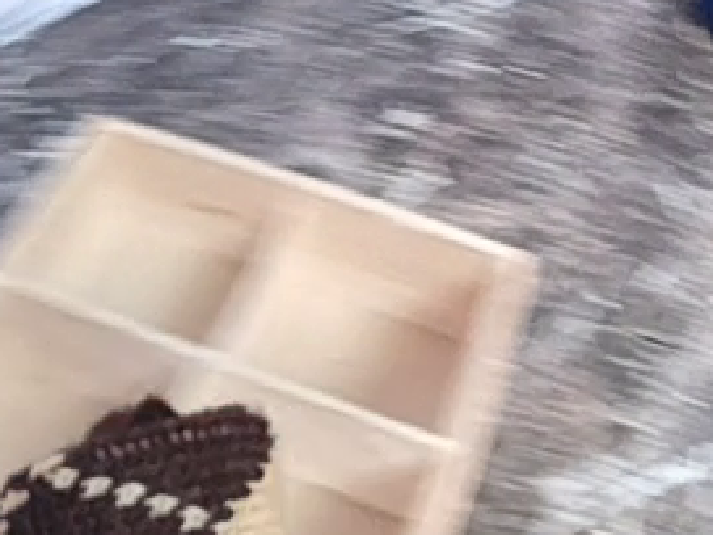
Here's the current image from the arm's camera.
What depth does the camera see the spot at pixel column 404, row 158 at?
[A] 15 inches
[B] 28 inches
A
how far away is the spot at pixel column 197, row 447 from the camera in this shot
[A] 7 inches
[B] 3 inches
B
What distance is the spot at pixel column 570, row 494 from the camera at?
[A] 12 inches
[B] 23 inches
A
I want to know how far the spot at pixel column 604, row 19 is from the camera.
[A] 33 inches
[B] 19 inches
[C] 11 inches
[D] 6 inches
B
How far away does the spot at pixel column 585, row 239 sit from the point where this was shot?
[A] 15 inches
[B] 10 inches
A
